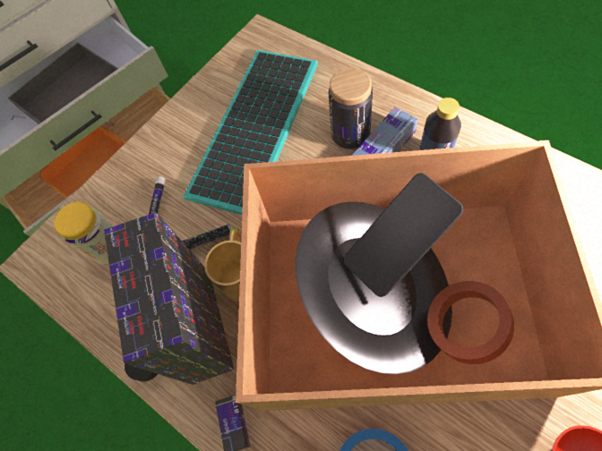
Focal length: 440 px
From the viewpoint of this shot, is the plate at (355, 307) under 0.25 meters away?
no
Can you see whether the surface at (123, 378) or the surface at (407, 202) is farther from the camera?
the surface at (123, 378)
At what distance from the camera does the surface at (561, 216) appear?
0.532 meters
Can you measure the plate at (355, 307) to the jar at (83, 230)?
0.402 meters
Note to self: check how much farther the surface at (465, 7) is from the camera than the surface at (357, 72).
1.051 meters
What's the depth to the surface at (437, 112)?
0.653 meters
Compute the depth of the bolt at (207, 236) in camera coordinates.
0.724 meters
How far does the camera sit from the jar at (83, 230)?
0.644 meters
